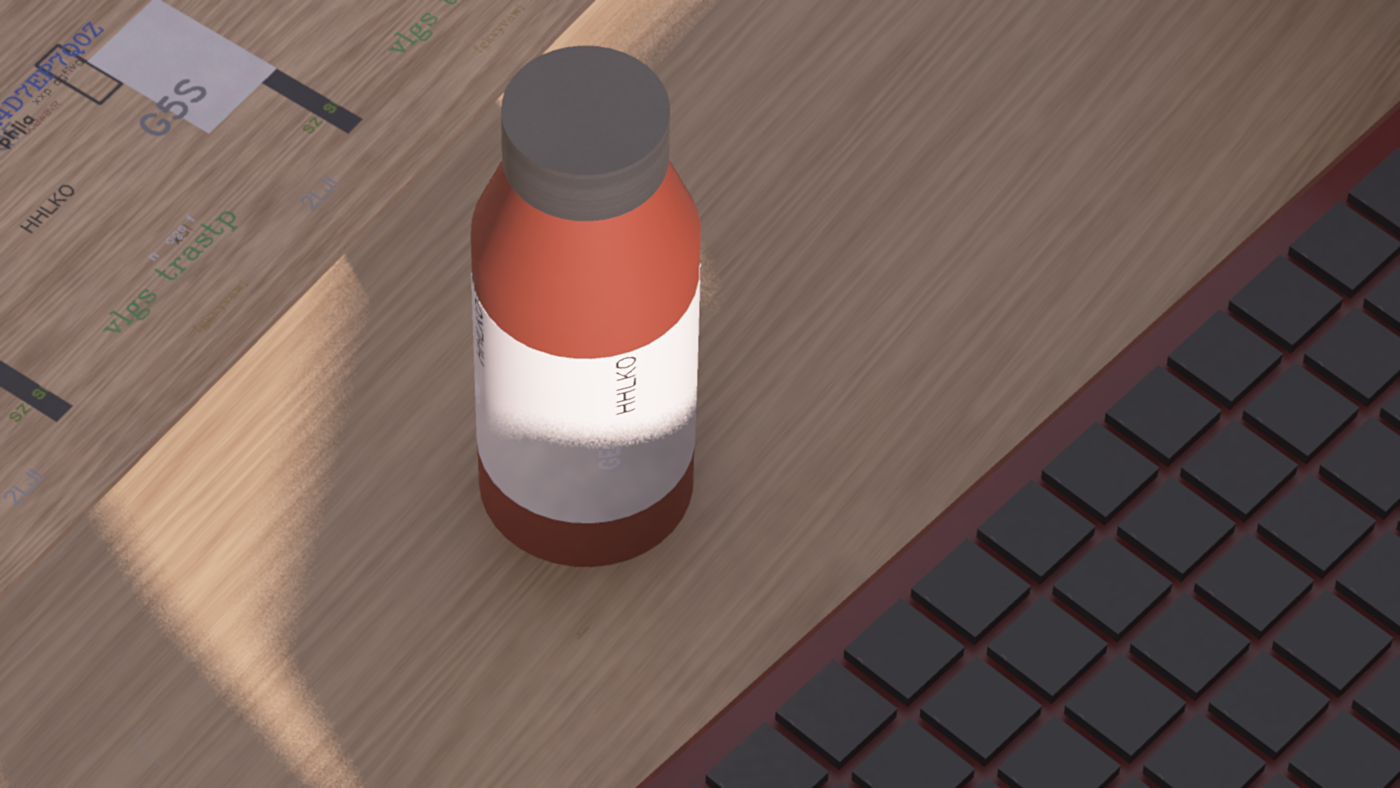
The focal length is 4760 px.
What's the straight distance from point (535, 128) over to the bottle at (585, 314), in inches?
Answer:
1.5
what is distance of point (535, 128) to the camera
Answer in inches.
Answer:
33.1
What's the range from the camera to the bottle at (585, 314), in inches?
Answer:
33.7
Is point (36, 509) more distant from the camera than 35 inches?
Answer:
yes
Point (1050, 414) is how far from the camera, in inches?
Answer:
36.6
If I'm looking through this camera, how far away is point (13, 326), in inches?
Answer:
75.9
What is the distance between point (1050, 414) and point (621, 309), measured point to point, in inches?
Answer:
4.4
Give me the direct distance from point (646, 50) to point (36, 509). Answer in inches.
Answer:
36.2
